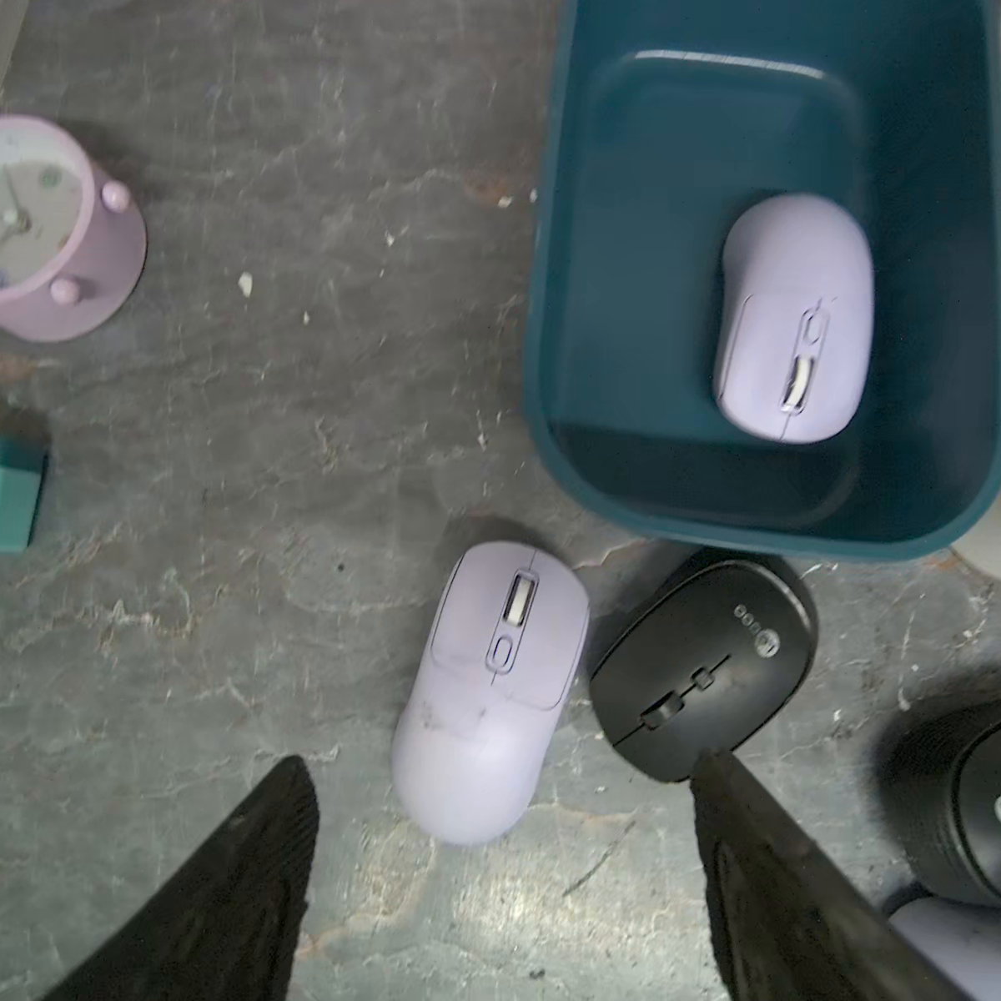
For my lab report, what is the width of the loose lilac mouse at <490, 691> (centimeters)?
5.4
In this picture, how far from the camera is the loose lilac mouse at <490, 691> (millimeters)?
201
